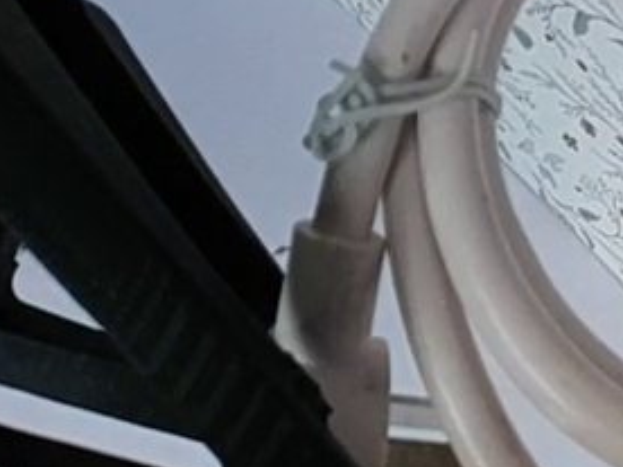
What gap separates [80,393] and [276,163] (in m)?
0.604

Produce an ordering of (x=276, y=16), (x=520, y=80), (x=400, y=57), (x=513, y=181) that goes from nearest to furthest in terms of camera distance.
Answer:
1. (x=400, y=57)
2. (x=520, y=80)
3. (x=513, y=181)
4. (x=276, y=16)

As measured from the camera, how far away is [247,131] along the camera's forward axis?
0.720 m

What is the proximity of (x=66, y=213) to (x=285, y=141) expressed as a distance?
0.651 m

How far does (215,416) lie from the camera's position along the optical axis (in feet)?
0.248

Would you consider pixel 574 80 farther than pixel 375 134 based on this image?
Yes

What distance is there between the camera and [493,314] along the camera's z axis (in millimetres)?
102

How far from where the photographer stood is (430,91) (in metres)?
0.096

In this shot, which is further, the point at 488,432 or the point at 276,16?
the point at 276,16

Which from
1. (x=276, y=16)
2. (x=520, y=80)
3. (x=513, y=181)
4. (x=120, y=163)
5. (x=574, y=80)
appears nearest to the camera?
(x=120, y=163)

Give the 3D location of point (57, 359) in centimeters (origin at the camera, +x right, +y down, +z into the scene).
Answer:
(-3.8, 1.9, 11.0)

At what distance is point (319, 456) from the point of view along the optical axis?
0.079 metres

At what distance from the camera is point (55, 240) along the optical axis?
0.068m

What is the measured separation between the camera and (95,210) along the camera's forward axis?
2.69 inches

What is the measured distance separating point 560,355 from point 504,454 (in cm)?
1.5

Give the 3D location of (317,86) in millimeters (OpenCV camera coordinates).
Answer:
(6, -139, 724)

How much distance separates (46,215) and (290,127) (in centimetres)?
65.6

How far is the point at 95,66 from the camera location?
0.109m

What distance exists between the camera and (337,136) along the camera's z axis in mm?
95

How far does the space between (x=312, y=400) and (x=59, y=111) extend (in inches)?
1.52

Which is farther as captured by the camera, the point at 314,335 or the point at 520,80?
the point at 520,80

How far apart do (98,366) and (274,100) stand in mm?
633

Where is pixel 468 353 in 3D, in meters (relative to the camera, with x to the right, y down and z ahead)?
(0.022, 0.017, 0.104)
